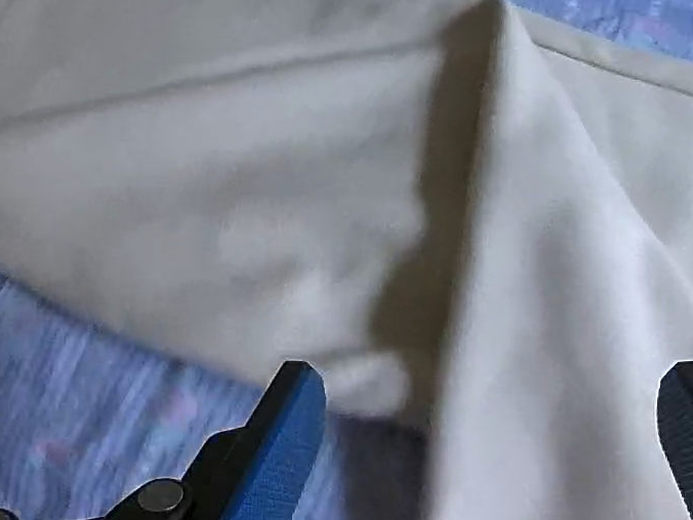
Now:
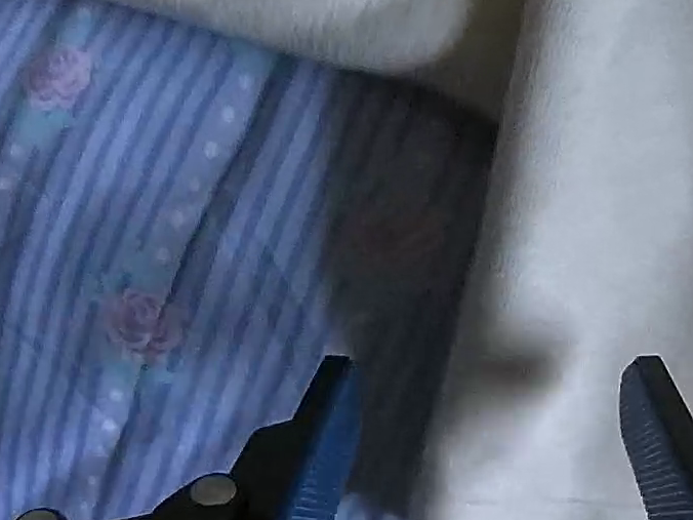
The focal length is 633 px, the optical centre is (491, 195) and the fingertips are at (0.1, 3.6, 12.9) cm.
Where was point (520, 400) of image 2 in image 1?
out of view
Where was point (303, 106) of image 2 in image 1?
[325, 433]
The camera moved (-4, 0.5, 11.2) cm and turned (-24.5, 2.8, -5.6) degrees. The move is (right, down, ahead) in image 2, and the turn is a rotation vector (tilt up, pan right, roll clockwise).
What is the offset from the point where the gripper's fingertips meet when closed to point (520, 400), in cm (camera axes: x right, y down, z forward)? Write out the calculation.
In image 1: out of view, so can't triangulate
Depth: about 12.2 cm
Right of the camera: about 0.6 cm
Down from the camera: about 4.1 cm
From the fingertips = (right, down, depth) - fingertips = (0.6, 4.1, 12.2) - (0.1, 3.6, 12.9) = (0.5, 0.5, -0.7) cm
Between the fingers? yes
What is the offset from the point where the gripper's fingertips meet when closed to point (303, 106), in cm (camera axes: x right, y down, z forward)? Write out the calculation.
In image 1: (325, 433)
Lens distortion: too large to triangulate
Depth: about 14.7 cm
Right of the camera: about -4.5 cm
Down from the camera: about -2.2 cm
From the fingertips = (right, down, depth) - fingertips = (-4.5, -2.2, 14.7) - (0.1, 3.6, 12.9) = (-4.6, -5.8, 1.8) cm
Between the fingers? no
